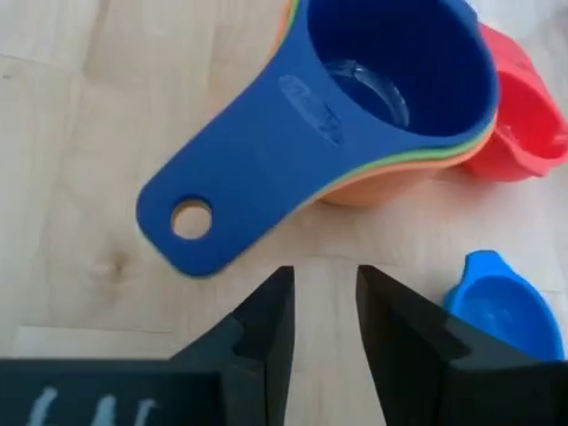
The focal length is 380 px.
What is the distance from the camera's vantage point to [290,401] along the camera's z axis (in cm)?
12.7

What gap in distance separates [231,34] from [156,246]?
0.128 m

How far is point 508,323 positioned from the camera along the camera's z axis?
14.9 cm

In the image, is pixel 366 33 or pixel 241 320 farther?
pixel 366 33

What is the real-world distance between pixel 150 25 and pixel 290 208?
0.413 ft

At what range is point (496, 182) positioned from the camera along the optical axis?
196mm

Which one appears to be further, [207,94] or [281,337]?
[207,94]

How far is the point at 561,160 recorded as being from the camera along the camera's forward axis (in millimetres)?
167

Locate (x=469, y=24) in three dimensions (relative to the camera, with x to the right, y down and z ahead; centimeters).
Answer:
(6.7, -6.8, 13.7)

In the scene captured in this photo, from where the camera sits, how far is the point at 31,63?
145mm

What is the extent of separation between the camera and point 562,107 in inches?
9.47

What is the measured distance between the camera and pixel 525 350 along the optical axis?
144 millimetres

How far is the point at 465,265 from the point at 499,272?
1.5cm

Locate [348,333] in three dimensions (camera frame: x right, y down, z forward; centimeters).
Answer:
(2.4, 4.5, 14.2)

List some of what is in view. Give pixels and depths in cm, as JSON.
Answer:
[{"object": "dark blue cup", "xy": [380, 82], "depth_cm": 16.3}]

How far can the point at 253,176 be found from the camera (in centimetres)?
9.3

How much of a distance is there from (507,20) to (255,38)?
0.618ft

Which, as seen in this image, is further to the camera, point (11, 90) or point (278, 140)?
point (11, 90)
